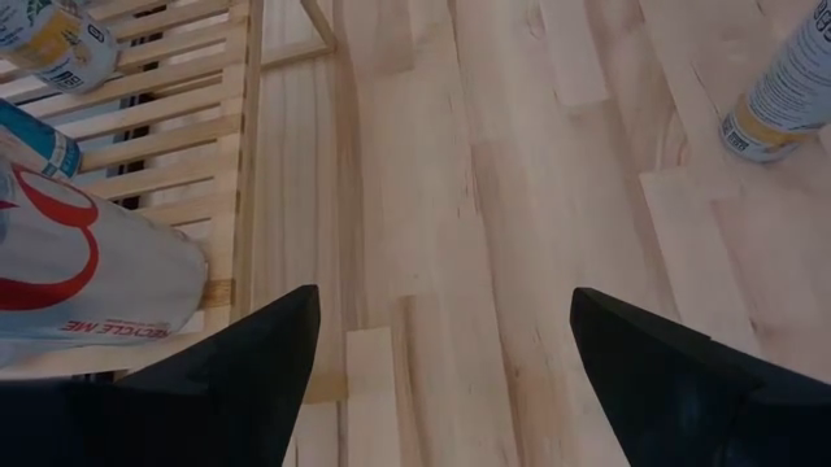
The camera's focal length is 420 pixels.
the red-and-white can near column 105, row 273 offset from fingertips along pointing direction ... 5.3 cm
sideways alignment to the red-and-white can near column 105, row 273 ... 13.4 cm to the left
